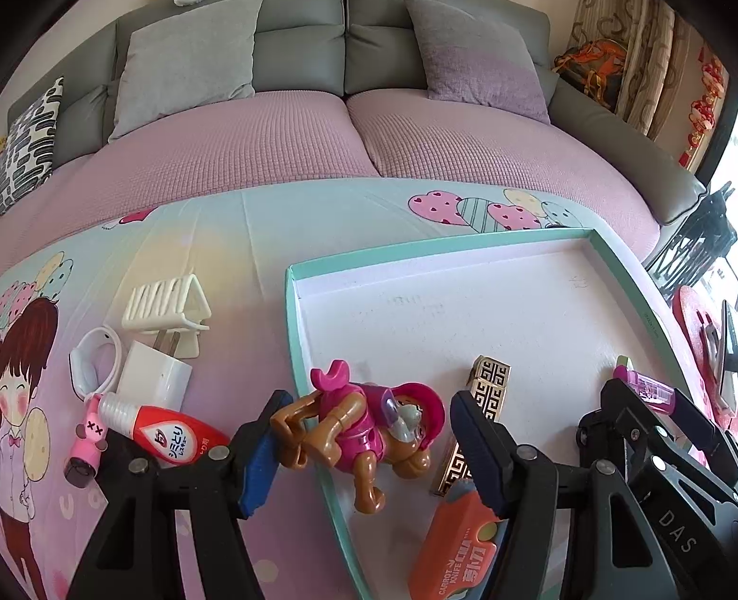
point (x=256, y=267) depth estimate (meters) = 0.20
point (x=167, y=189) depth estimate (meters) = 0.29
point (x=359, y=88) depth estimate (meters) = 0.67
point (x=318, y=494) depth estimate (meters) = 0.12
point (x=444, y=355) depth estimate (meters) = 0.17
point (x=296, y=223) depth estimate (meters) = 0.23
